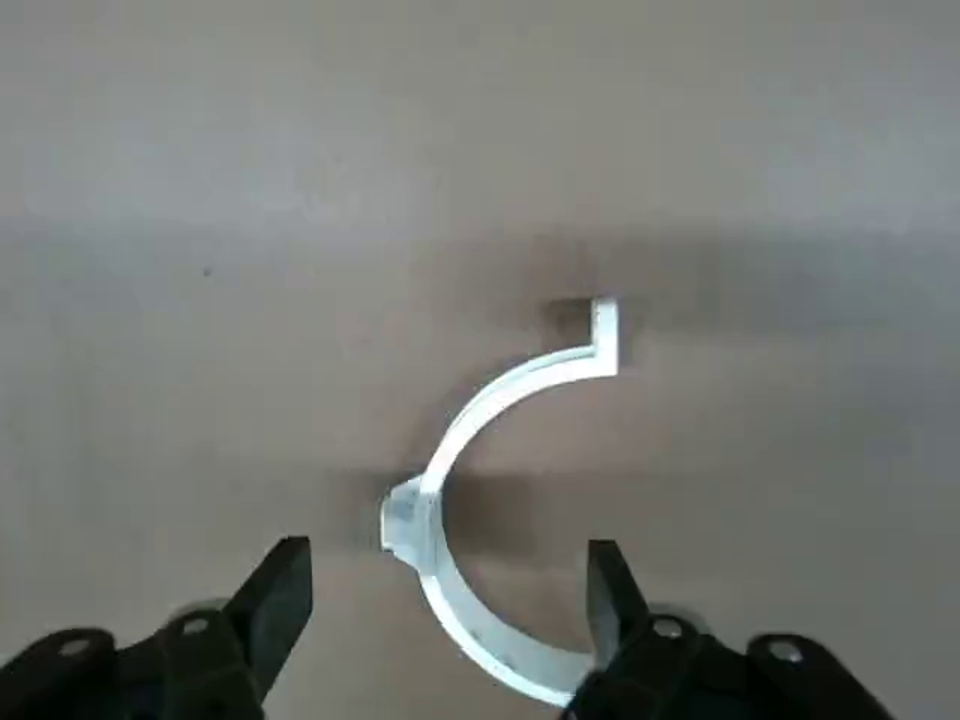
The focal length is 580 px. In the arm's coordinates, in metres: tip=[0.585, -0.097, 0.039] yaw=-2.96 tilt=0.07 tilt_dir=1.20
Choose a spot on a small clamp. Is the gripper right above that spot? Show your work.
Small clamp: pixel (431, 528)
Going straight down, the gripper lands at: (464, 498)
Offset right in the image ≈ -0.010 m
Offset up in the image ≈ -0.007 m
Image right, in the arm's axes = (cos(yaw), sin(yaw)) = (cos(-2.96), sin(-2.96)) = (-0.984, -0.181)
Image up, in the arm's axes = (-sin(yaw), cos(yaw)) = (0.181, -0.984)
Move = offset right * image right + offset up * image up = -0.010 * (-0.984, -0.181) + (-0.007) * (0.181, -0.984) = (0.009, 0.009) m
Target = tip + move = (0.585, -0.097) + (0.009, 0.009) = (0.594, -0.088) m
Length of the move = sqrt(0.009^2 + 0.009^2) = 0.013 m
Lined up (within 0.02 m)? 0.013 < 0.02, so yes
